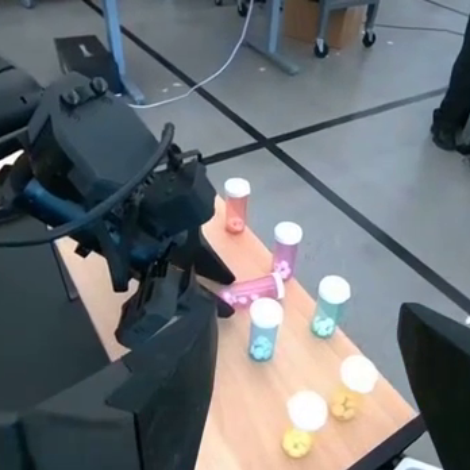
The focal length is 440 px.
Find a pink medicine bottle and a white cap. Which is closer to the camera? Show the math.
Pink medicine bottle: pixel (238, 188), depth ≈ 46.9 cm
White cap: pixel (307, 404), depth ≈ 30.2 cm
Comparison: 30.2 < 46.9
Closer: white cap
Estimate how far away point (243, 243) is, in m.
0.497
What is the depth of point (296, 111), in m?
2.846
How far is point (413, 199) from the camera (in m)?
2.288
